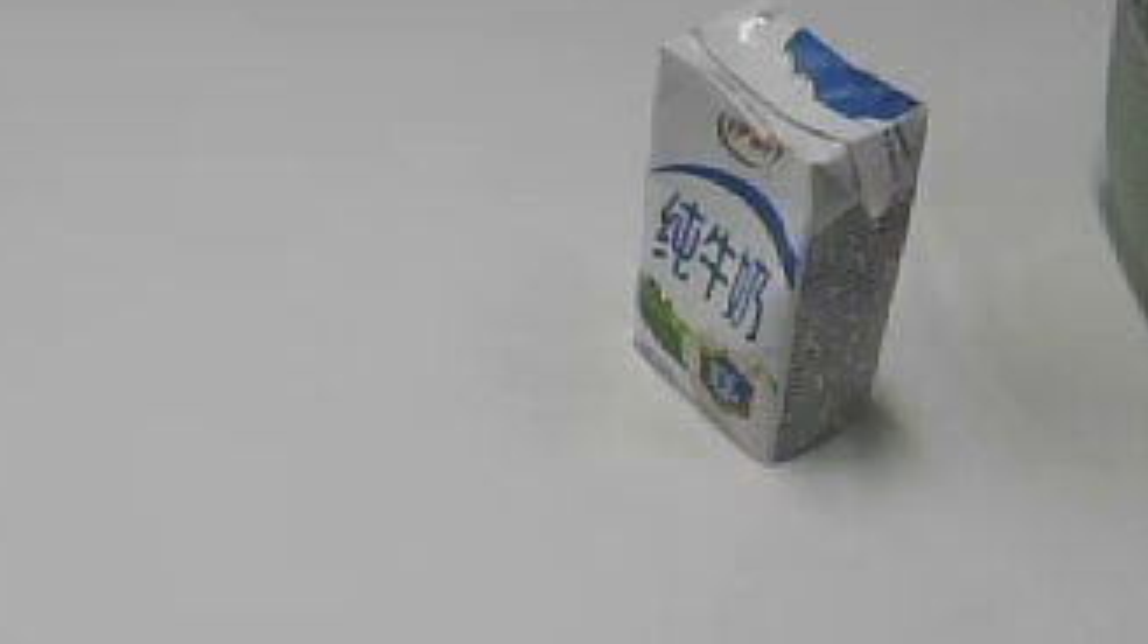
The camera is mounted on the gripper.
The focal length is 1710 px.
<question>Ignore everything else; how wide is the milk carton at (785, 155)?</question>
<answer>Around 7.2 cm, I'd say.</answer>
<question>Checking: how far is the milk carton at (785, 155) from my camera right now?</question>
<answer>Depth: 42.6 cm.</answer>
